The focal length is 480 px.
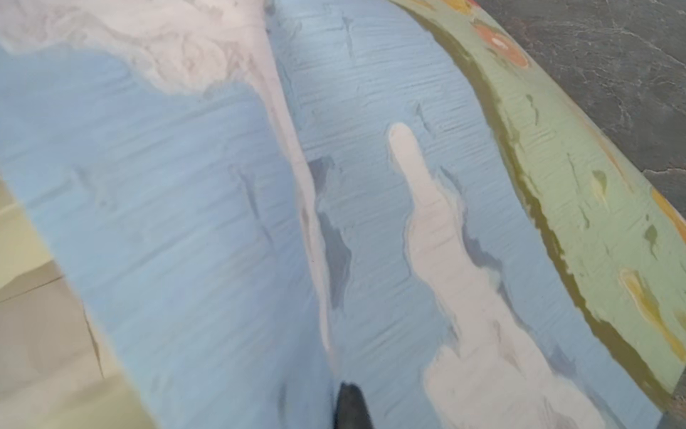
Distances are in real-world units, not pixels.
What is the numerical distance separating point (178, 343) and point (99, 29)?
50 mm

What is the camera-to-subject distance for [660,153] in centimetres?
34.1

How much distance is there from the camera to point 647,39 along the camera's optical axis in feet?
1.19

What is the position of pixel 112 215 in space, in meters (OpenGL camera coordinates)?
(-0.032, 0.000, -0.066)

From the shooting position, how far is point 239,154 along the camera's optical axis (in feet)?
0.26

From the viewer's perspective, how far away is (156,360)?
0.06 metres

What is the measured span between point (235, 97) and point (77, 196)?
0.03 meters

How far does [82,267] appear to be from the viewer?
0.205ft

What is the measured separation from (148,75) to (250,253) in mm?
33

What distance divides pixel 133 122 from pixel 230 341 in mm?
34

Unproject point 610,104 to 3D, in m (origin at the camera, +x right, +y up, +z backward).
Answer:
(0.195, 0.078, -0.350)

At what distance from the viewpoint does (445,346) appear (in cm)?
11.8

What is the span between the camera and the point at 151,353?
0.06 meters

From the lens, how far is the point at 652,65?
358mm

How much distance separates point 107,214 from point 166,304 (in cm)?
1.4

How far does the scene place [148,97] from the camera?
75 mm

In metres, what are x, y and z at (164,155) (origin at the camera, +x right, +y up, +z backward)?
(-0.028, 0.009, -0.073)

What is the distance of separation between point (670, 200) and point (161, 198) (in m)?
0.36
